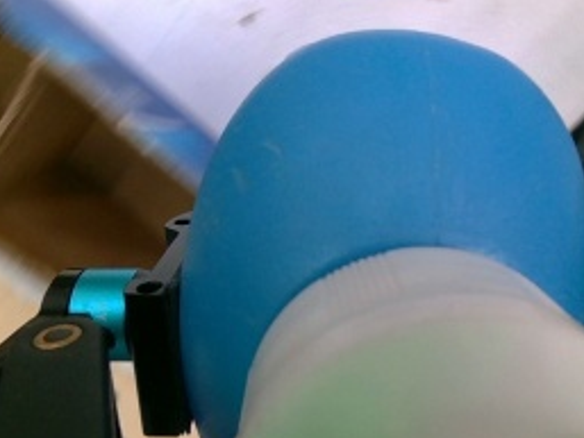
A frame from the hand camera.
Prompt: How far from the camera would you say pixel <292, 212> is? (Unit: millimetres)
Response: 87mm

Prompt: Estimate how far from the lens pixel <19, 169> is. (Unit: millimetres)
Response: 310mm

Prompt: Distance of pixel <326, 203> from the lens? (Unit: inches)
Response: 3.4in

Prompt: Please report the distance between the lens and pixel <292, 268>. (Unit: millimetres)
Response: 85mm

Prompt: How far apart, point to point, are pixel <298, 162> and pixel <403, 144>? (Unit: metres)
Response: 0.019m

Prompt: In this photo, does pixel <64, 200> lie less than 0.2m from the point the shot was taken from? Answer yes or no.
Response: No

